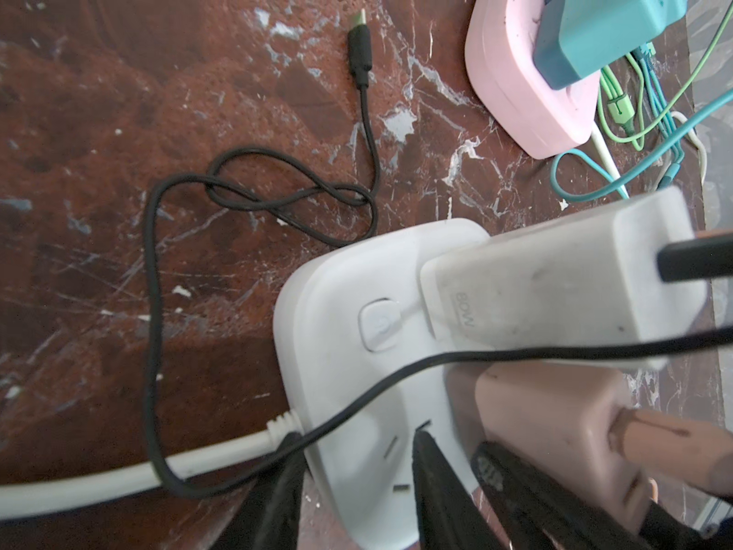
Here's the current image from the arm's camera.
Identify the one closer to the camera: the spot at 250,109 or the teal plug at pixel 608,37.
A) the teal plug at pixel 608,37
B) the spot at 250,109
B
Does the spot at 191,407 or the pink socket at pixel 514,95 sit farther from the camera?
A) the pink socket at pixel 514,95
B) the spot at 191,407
A
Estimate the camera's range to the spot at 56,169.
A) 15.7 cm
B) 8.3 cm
B
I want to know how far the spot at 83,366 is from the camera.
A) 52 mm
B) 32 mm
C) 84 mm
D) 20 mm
C
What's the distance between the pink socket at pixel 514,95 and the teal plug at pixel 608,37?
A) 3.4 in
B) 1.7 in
B
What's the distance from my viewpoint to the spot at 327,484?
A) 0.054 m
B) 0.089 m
B
